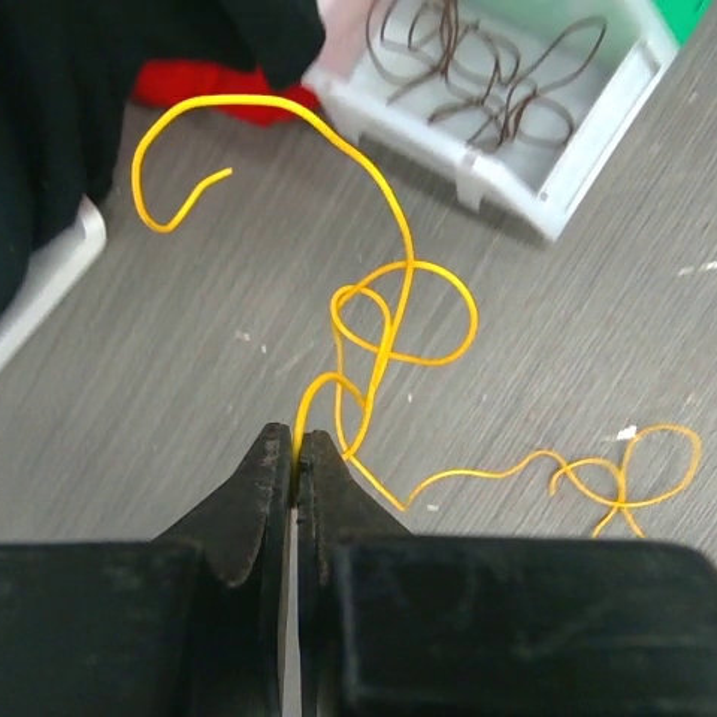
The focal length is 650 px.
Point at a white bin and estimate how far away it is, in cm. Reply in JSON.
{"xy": [405, 41], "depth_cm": 41.0}
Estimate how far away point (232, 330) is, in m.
0.441
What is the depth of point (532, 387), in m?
0.387
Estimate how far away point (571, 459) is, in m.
0.379
